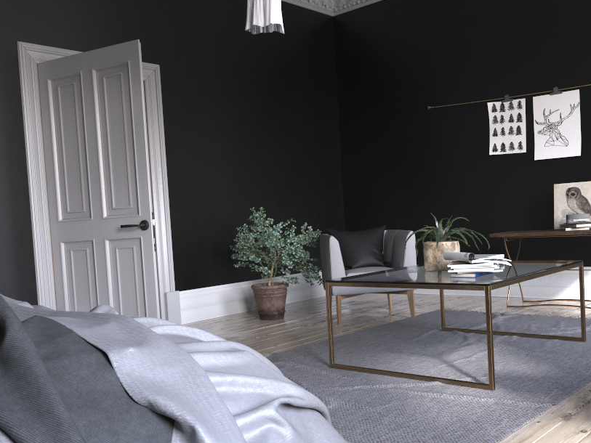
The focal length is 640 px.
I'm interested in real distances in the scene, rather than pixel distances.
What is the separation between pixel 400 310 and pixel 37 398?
540 cm

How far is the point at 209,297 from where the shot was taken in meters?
6.59

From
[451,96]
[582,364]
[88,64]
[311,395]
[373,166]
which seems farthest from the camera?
[373,166]

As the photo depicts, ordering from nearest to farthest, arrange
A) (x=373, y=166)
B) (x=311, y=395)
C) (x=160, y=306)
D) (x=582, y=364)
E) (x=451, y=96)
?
(x=311, y=395) < (x=582, y=364) < (x=160, y=306) < (x=451, y=96) < (x=373, y=166)

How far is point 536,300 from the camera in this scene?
258 inches

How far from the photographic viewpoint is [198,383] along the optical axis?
4.83 ft

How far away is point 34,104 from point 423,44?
436 centimetres

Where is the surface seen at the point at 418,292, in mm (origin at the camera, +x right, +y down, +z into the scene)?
(1456, 842, 7633)

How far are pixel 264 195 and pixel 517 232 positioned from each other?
8.98 ft

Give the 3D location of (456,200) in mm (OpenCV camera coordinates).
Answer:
(1809, -239, 7315)

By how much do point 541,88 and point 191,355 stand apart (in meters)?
5.98

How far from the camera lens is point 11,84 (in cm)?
519

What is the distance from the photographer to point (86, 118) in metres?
5.13

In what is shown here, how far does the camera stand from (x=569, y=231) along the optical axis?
578cm

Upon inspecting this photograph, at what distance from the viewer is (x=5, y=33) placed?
518 cm

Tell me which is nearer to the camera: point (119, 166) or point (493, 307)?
point (119, 166)

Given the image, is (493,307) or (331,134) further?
(331,134)

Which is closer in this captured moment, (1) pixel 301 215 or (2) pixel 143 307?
(2) pixel 143 307

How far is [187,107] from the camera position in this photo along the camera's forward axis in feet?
21.4

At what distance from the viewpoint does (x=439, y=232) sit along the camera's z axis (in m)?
4.20

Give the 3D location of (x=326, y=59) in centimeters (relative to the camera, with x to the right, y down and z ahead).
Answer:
(38, -203, 823)

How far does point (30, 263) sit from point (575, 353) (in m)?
4.13

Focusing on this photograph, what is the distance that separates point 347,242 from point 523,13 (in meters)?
3.02
